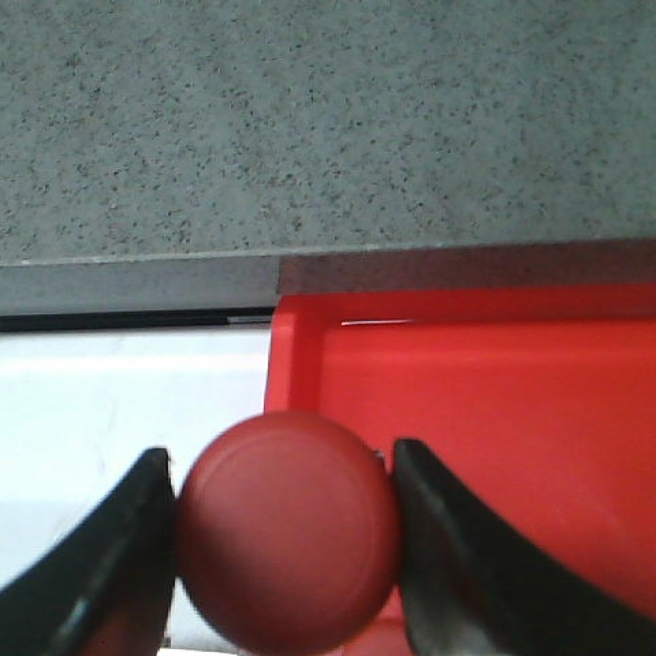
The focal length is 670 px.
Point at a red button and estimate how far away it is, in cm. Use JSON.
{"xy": [290, 528], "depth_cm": 9.8}
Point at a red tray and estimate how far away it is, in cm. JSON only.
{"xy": [529, 412], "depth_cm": 34.5}
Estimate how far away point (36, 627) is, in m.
0.066
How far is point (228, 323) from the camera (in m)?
0.414
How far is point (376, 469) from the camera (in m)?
0.103
